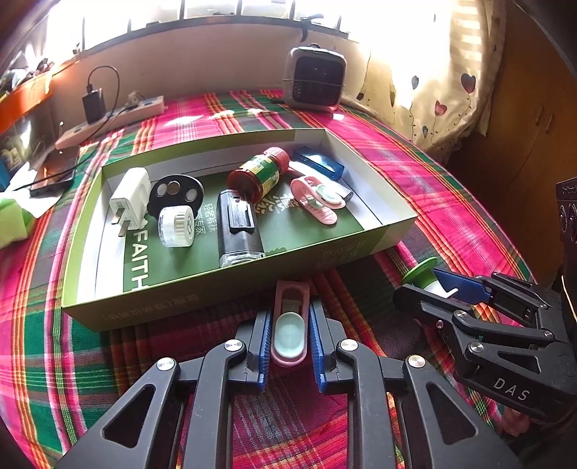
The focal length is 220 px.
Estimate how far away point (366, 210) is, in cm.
19.6
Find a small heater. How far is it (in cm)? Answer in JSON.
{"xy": [316, 81], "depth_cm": 33.1}
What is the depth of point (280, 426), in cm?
8.6
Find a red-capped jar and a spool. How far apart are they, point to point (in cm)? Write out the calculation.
Red-capped jar: pixel (260, 173), depth ≈ 16.1 cm
Spool: pixel (422, 272), depth ≈ 12.9 cm
Offset in the image plane ≈ 13.3 cm
Depth offset = 16.1 - 12.9 = 3.2 cm
Distance = √(offset in the image plane² + depth offset²) = √(13.3² + 3.2²) = 13.7 cm
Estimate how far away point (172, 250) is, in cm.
14.1
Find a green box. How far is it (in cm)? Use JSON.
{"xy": [202, 296], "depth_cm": 10.8}
